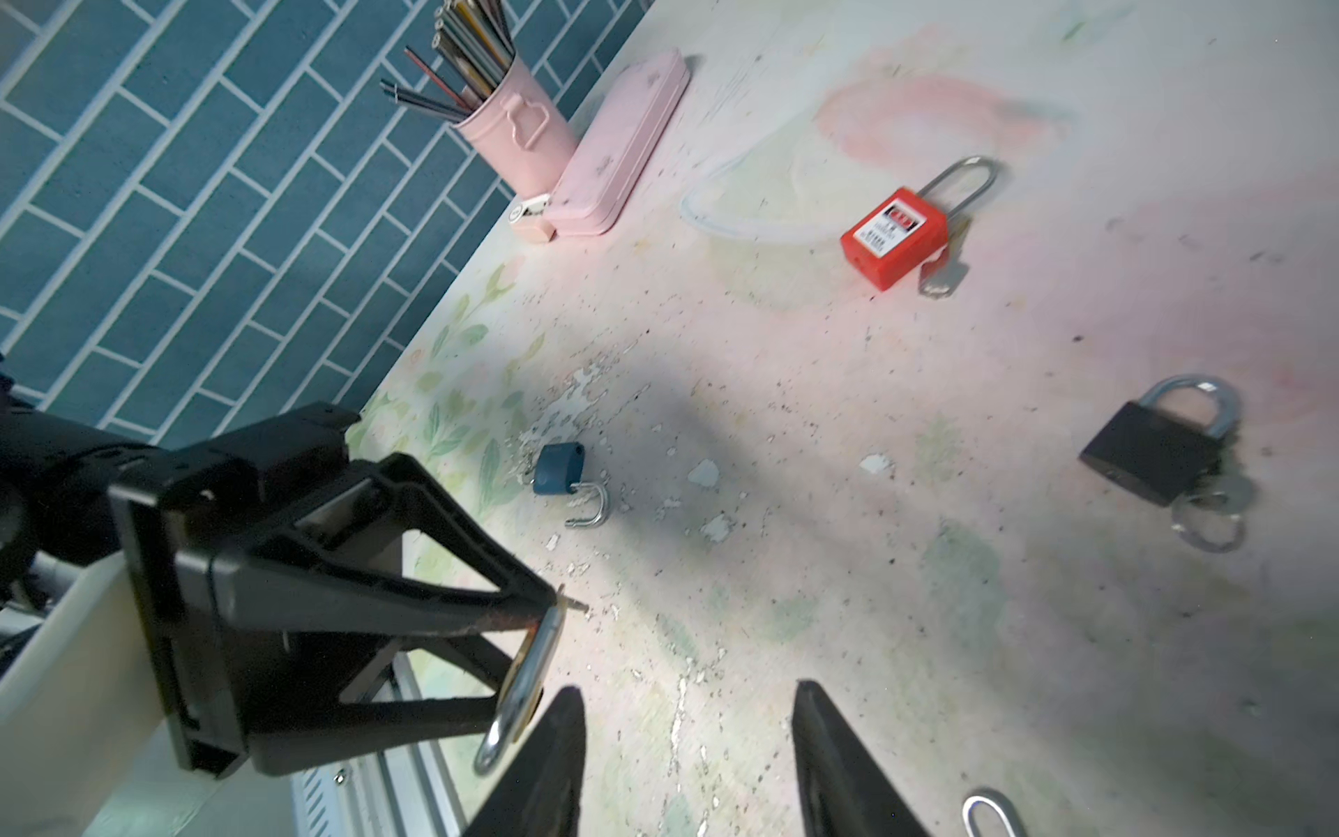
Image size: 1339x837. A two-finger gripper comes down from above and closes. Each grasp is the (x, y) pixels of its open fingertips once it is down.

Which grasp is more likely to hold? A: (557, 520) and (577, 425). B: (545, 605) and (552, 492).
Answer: A

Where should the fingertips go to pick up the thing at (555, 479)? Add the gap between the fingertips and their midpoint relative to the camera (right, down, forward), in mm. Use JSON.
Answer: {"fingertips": [[559, 522], [566, 423]], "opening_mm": 78, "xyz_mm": [-90, 24, 360]}

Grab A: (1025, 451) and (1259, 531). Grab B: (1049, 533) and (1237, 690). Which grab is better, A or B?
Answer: A

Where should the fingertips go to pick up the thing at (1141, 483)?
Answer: [[1073, 418], [1248, 489]]

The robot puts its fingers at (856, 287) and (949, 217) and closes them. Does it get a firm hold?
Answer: Yes

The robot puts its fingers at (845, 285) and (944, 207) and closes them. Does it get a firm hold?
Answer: Yes

